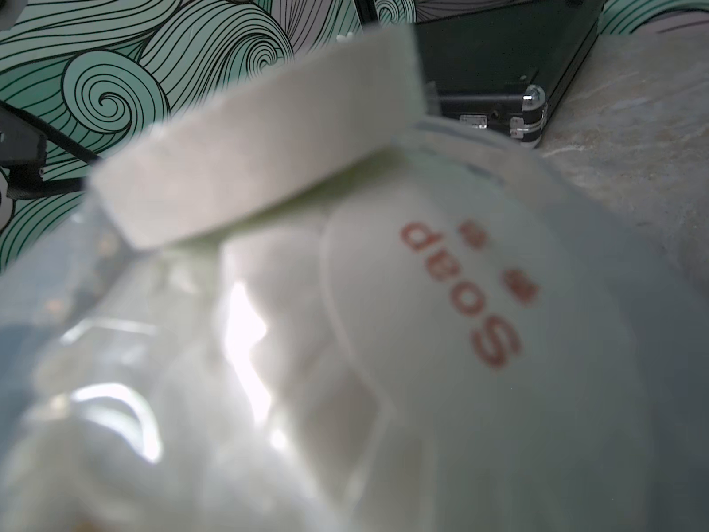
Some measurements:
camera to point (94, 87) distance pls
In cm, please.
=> ~46.7 centimeters
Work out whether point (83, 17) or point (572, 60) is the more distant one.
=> point (83, 17)
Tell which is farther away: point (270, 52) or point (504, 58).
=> point (270, 52)
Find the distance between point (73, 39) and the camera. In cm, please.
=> ~43.2 centimeters
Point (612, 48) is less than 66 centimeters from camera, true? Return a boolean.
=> true
